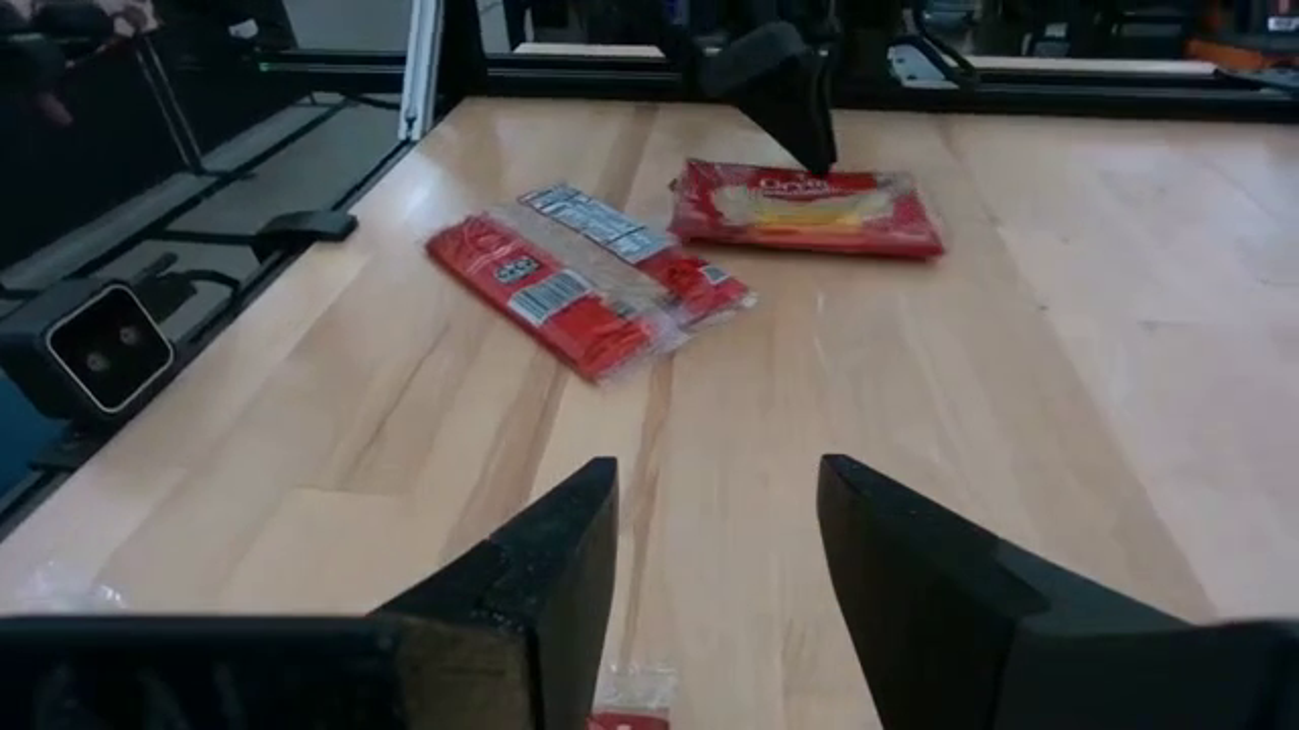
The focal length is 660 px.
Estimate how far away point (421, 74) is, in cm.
52.4
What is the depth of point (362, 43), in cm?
62.4
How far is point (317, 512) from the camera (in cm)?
23.8
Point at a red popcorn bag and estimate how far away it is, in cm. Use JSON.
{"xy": [760, 205], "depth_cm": 39.5}
